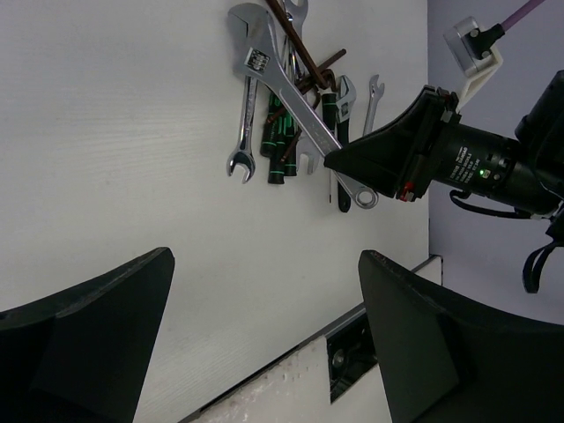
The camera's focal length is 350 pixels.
Query: Which has more distance from the camera: the arm-base cut-out located at x=352, y=357 or the large silver adjustable wrench located at x=282, y=84?
Result: arm-base cut-out
Query: What is the depth value of the small silver wrench located at x=374, y=92? Use centimeters.
Result: 52.7
Query: Estimate how far from the lens the surface at x=204, y=81 is. Use centimeters.
Result: 33.7
